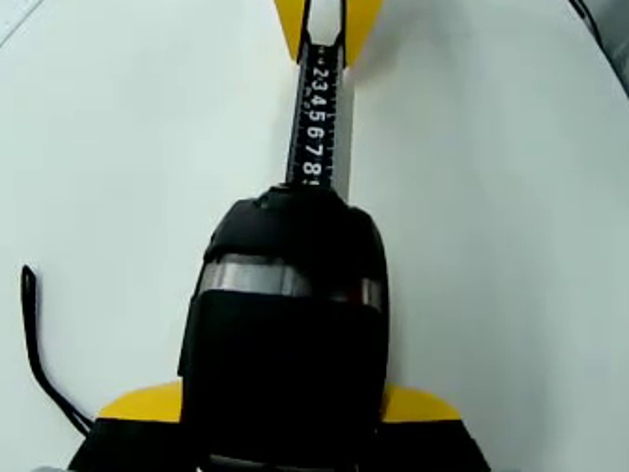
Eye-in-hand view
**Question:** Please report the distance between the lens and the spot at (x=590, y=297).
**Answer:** Around 17cm.

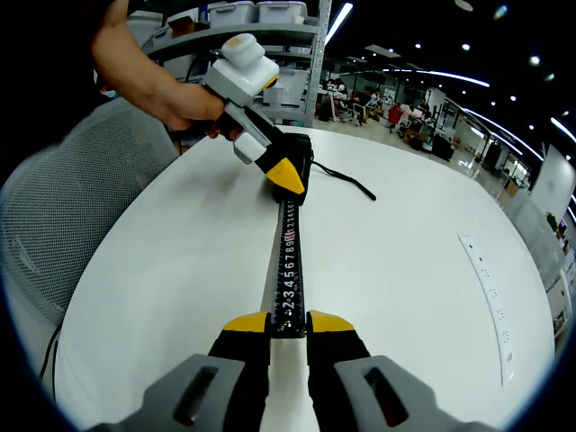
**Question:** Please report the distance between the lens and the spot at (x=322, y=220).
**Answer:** Around 25cm.

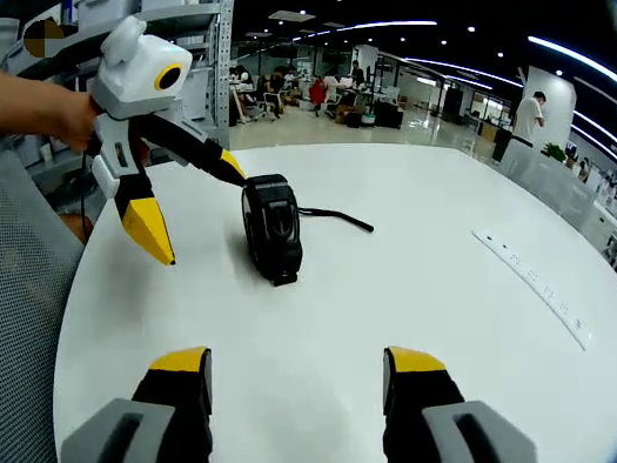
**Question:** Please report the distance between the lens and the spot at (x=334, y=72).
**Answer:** Around 530cm.

